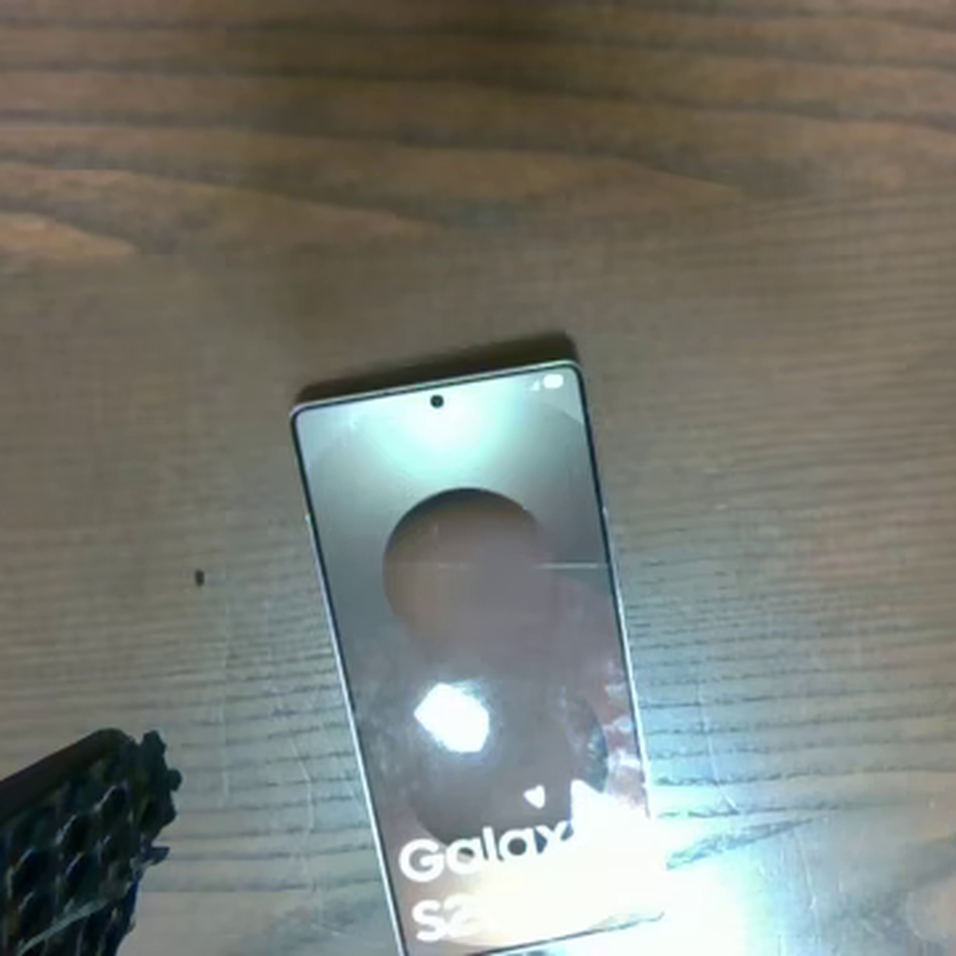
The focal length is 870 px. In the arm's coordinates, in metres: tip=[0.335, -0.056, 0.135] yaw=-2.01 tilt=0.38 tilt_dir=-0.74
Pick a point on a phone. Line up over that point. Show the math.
Phone: pixel (450, 481)
Where the gripper would land: (509, 558)
Gap right in the image: about -0.016 m
Gap up in the image: about 0.021 m
Image right, in the arm's axes = (cos(yaw), sin(yaw)) = (cos(-2.01), sin(-2.01)) = (-0.425, -0.905)
Image up, in the arm's axes = (-sin(yaw), cos(yaw)) = (0.905, -0.425)
Move = gap right * image right + gap up * image up = -0.016 * (-0.425, -0.905) + 0.021 * (0.905, -0.425) = (0.026, 0.006) m
New position = tip + move = (0.335, -0.056) + (0.026, 0.006) = (0.361, -0.050) m
Length of the move = sqrt(0.026^2 + 0.006^2) = 0.027 m
Lined up to begin with (within 0.02 m)? 0.027 >= 0.02, so no
